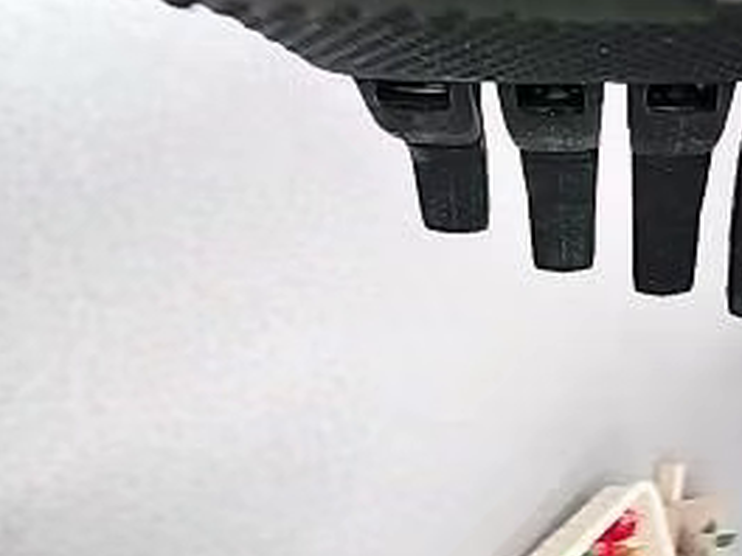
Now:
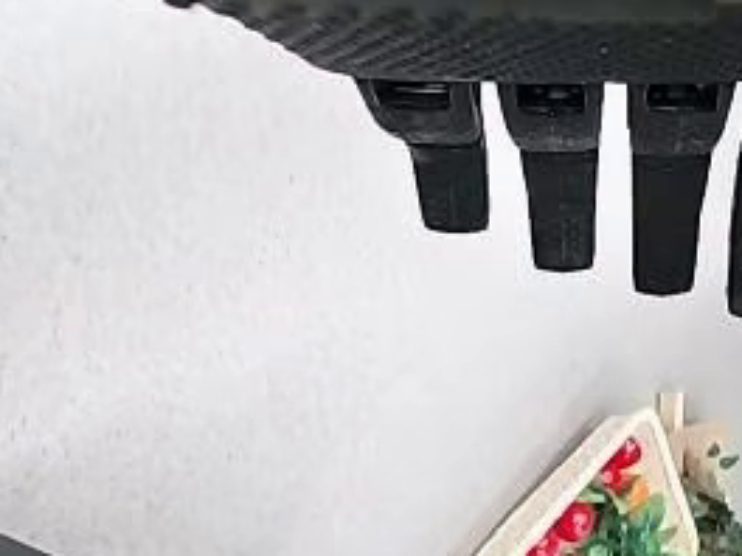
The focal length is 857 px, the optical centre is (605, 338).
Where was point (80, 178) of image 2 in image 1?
[106, 219]
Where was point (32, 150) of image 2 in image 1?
[63, 188]
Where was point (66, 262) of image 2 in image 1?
[82, 300]
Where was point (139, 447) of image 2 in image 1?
[133, 491]
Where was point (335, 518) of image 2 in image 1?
out of view
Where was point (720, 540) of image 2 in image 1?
out of view
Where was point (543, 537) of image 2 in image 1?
out of view
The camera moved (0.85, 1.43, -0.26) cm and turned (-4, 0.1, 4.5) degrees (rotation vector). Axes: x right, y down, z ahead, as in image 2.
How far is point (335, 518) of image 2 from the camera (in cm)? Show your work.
Match in image 1: out of view, so can't triangulate
Depth ≈ 85.4 cm
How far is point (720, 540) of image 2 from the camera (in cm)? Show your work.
Match in image 1: out of view, so can't triangulate
Depth ≈ 137.1 cm
